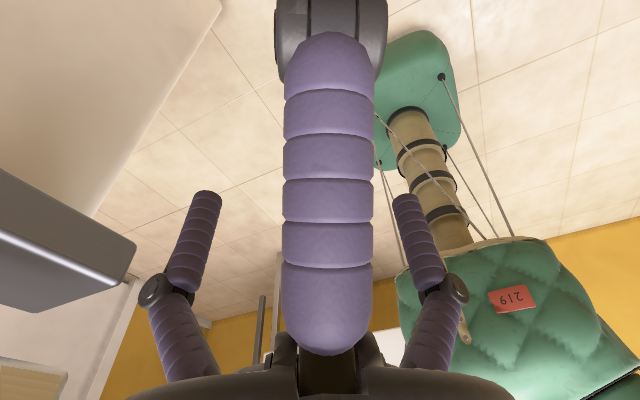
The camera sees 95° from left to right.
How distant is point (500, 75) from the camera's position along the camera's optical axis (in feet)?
4.22

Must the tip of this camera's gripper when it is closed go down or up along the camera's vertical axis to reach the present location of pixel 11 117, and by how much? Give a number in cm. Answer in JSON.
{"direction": "up", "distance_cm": 7.9}

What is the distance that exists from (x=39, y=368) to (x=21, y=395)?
16mm

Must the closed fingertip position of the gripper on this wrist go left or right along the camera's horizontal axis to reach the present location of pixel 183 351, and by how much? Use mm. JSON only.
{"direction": "left", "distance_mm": 37}

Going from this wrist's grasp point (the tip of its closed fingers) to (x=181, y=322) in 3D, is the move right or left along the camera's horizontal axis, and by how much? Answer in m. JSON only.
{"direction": "left", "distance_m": 0.042}

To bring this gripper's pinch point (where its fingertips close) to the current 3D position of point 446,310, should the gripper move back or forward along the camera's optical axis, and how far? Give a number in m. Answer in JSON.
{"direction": "back", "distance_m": 0.022}

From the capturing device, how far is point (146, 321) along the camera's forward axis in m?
2.67

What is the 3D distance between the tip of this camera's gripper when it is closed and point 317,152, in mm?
92

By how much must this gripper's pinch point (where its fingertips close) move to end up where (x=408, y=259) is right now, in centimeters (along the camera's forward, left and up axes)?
(0.1, -4.3, -4.7)

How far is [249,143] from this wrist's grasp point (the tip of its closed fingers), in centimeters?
145.5

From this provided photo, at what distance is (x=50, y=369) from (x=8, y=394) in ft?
0.08

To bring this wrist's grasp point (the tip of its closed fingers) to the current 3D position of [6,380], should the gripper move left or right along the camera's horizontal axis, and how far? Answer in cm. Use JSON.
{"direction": "left", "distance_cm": 19.7}

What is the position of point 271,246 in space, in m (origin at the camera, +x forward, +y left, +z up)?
(2.230, 0.369, -0.354)

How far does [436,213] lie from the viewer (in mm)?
841

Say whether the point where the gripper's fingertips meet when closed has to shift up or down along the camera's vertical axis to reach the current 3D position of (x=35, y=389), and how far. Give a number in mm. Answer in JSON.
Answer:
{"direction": "down", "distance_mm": 148}

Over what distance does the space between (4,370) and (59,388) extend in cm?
3.7

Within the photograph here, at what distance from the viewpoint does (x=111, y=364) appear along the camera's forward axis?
2133mm

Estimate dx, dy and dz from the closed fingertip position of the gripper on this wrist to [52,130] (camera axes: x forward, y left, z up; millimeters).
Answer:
(260, 352, 72)

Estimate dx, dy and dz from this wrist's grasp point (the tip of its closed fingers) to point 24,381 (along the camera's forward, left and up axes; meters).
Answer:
(0.065, 0.192, -0.141)

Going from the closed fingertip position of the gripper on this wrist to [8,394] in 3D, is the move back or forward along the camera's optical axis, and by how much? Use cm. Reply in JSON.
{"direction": "forward", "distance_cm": 5.7}
